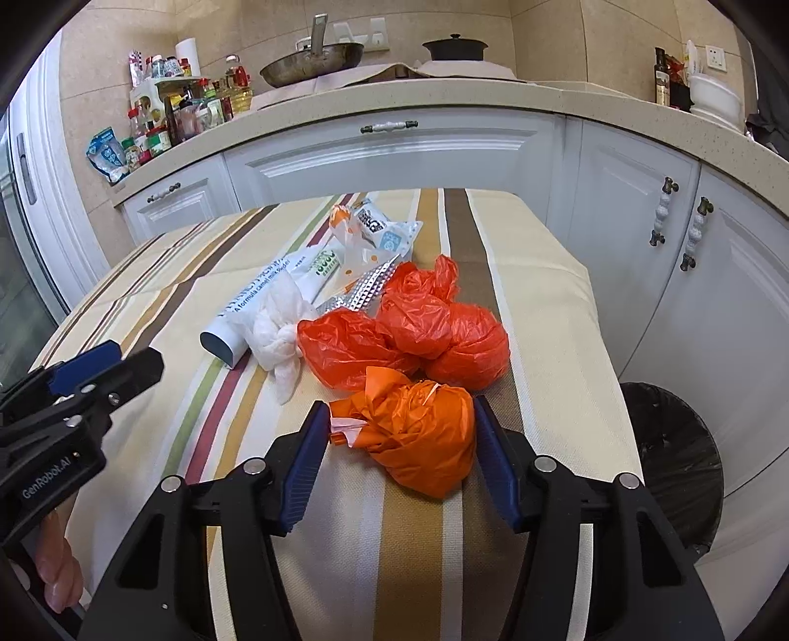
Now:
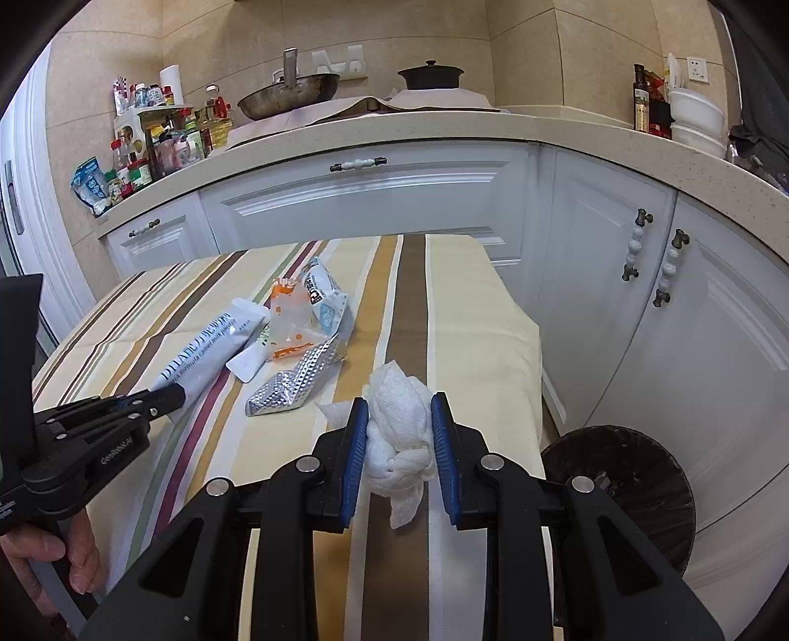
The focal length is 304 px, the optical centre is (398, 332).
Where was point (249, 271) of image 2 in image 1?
[286, 219]
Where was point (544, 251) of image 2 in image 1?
[569, 220]
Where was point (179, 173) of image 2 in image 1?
[201, 136]
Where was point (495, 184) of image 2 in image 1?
[523, 152]
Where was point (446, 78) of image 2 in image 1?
[471, 50]
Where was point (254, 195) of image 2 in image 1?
[281, 157]
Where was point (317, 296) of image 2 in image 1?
[377, 226]
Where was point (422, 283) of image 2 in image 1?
[473, 225]
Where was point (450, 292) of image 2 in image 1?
[502, 233]
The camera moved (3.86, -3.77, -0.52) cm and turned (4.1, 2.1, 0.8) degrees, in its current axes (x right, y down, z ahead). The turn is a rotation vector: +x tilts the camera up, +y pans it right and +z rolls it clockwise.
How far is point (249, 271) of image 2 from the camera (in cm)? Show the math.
Match in image 1: (286, 219)
Lens distortion: too large to triangulate
Depth by eye ≈ 36.7 cm
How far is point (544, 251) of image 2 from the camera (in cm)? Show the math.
Match in image 1: (569, 220)
Lens distortion: too large to triangulate
Depth by eye ≈ 66.1 cm
